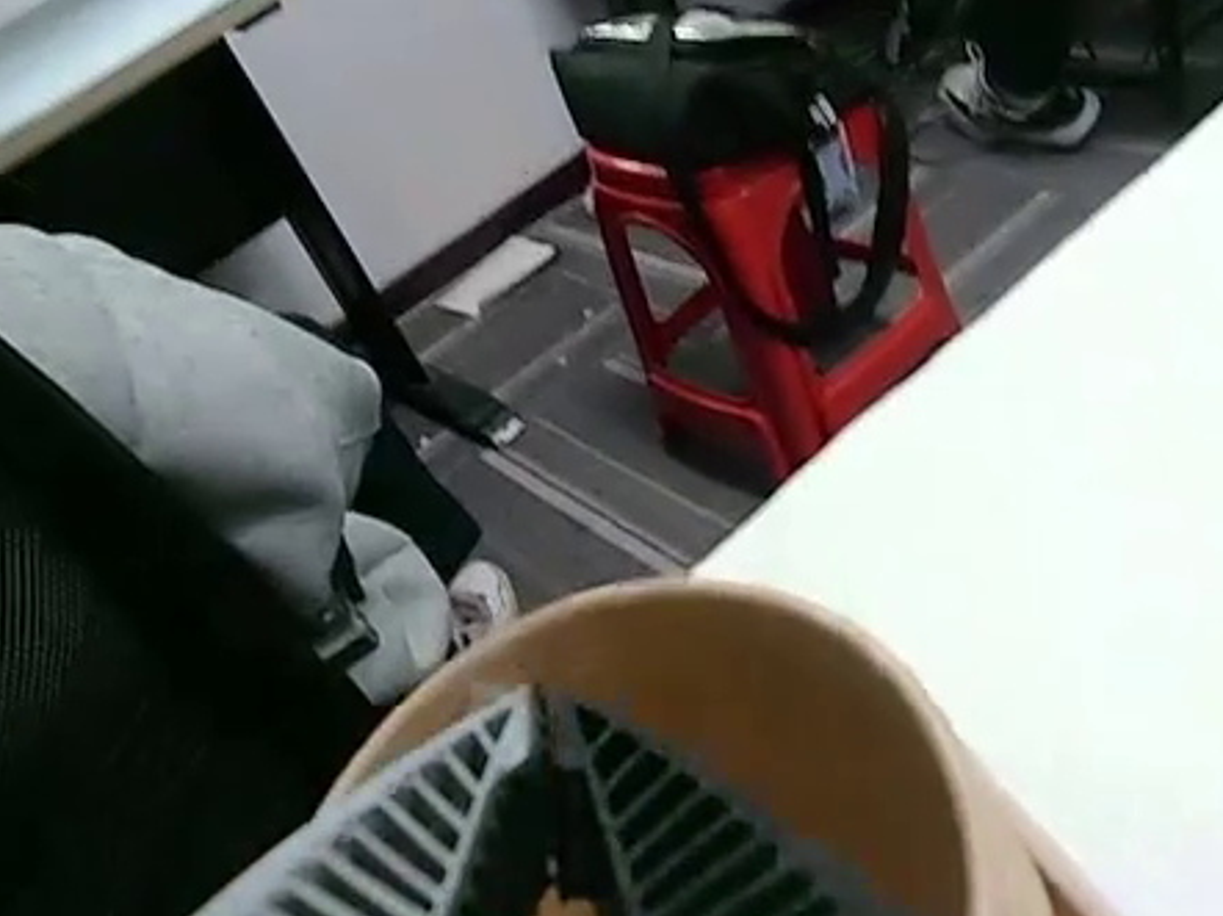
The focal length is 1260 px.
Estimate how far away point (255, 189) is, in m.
1.59
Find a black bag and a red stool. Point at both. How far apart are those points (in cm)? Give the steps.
Black bag: pixel (701, 95), depth ≈ 122.5 cm
Red stool: pixel (798, 402), depth ≈ 136.8 cm
Gap in the image plane ≈ 31.4 cm
Depth gap = 136.8 - 122.5 = 14.3 cm
Distance = √(gap in the image plane² + depth gap²) = √(31.4² + 14.3²) = 34.5 cm
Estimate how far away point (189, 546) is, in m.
0.54
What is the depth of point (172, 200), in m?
1.53
